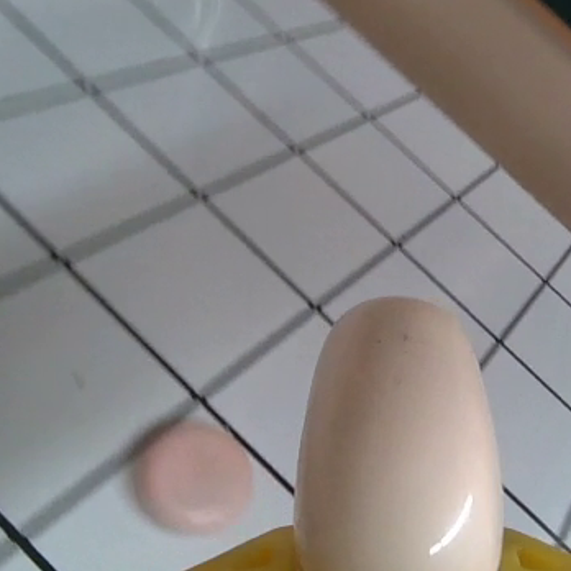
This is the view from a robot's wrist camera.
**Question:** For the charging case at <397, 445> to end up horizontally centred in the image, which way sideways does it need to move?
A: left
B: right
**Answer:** A

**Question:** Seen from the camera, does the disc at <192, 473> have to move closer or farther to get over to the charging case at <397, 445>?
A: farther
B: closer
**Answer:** B

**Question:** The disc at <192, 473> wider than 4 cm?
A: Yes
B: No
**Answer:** A

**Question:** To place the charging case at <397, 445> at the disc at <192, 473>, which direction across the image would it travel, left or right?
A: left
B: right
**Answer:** A

